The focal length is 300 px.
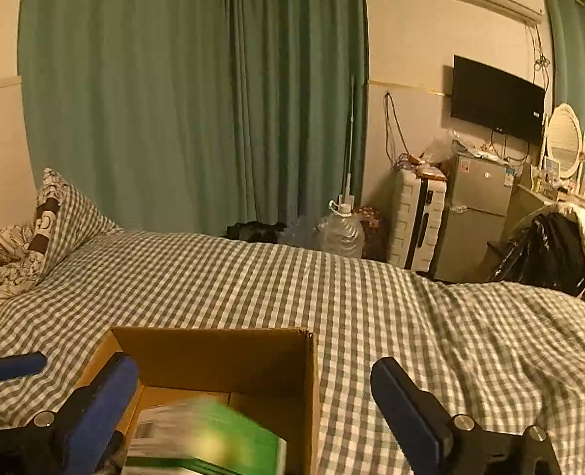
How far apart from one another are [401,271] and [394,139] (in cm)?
156.1

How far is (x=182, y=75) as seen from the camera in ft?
4.449

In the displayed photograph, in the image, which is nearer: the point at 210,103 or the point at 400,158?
the point at 210,103

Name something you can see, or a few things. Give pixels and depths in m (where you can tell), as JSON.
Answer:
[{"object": "suitcase", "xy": [418, 222], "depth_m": 1.619}, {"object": "grey checked duvet", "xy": [403, 316], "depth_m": 0.443}, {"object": "small fridge", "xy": [477, 208], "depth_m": 1.522}, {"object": "water jug", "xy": [339, 232]}, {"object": "open cardboard box", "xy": [295, 433], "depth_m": 0.268}, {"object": "pillow", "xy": [64, 217], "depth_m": 0.529}]

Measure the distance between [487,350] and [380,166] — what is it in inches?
69.58

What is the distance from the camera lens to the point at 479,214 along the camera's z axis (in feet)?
5.026

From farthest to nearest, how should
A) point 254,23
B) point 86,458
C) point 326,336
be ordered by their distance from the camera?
1. point 254,23
2. point 326,336
3. point 86,458

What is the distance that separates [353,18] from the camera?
5.346 feet

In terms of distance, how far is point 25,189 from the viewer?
1.970 ft

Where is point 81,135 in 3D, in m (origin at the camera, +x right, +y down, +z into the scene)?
(-0.713, -0.382, 0.828)

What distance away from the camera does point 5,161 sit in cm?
51.3

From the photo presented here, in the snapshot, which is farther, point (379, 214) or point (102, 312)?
point (379, 214)

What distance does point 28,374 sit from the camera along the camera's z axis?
14.5 centimetres

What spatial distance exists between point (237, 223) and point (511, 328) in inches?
82.30

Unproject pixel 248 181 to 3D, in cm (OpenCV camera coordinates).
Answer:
(-31.7, -41.7, 222.5)

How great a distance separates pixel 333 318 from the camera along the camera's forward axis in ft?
1.423

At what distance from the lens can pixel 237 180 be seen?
87.04 inches

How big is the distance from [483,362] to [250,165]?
6.749 ft
